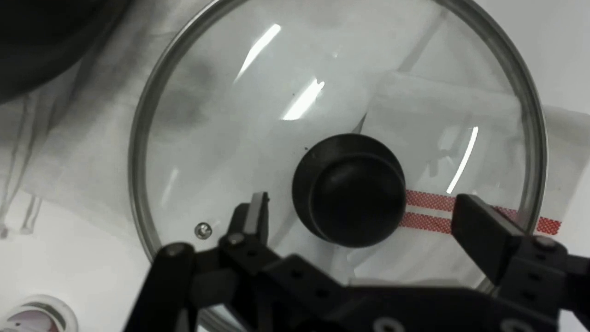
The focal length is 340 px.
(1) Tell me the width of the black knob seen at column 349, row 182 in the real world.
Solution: ~5.7 centimetres
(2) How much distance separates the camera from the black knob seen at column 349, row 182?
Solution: ~15.8 centimetres
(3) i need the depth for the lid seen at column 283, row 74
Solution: ~20.4 centimetres
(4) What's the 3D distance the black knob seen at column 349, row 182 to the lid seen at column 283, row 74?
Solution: ~8.5 centimetres
